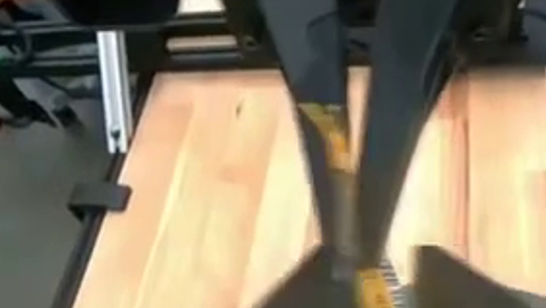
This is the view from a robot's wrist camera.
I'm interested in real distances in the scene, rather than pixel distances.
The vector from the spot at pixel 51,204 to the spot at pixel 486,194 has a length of 142 centimetres.
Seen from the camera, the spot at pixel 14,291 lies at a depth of 157 centimetres.
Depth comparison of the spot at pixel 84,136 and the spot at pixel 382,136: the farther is the spot at pixel 84,136.
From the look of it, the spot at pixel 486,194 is 52 centimetres from the camera.
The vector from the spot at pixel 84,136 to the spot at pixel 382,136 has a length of 179 centimetres.
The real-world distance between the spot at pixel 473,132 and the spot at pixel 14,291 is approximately 134 centimetres.
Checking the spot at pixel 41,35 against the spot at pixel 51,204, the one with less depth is the spot at pixel 41,35.
